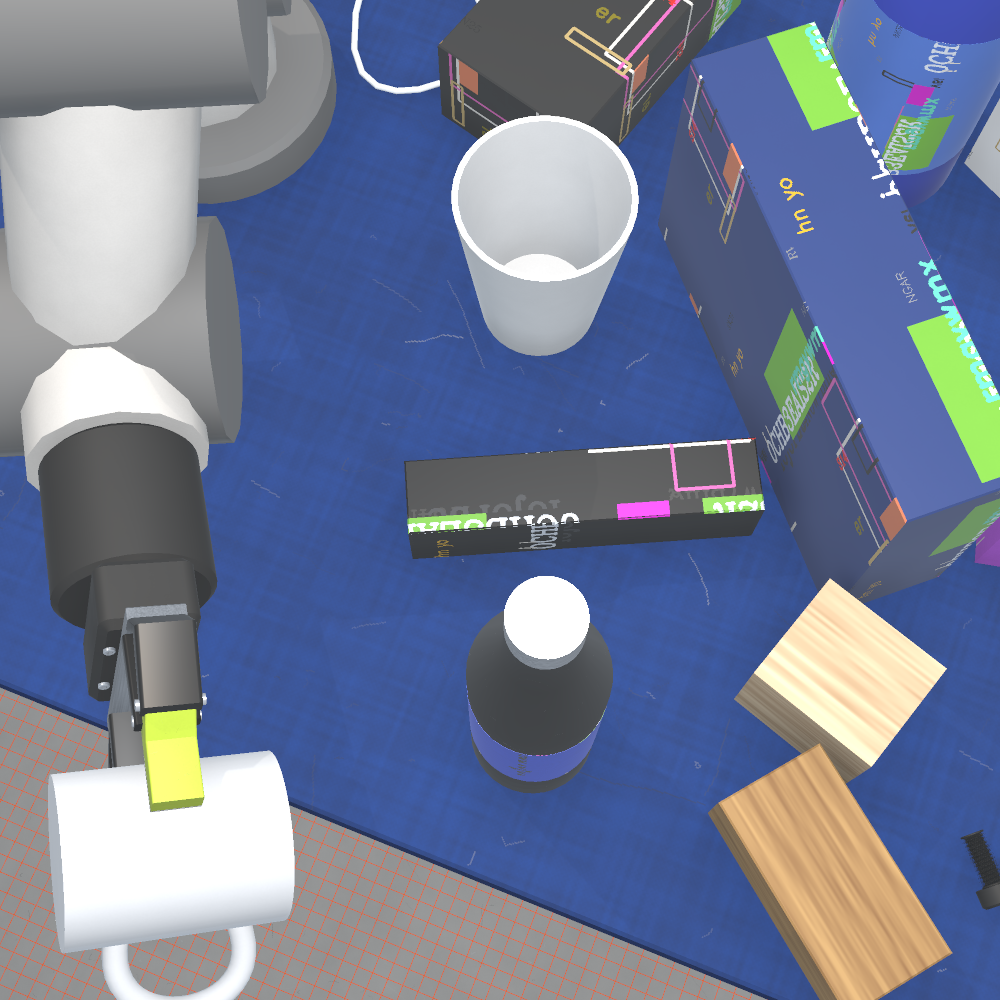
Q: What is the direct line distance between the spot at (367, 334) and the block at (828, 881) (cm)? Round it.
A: roughly 36cm
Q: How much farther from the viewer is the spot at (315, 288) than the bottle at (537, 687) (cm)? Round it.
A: roughly 26cm
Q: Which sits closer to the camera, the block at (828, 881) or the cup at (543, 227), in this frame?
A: the block
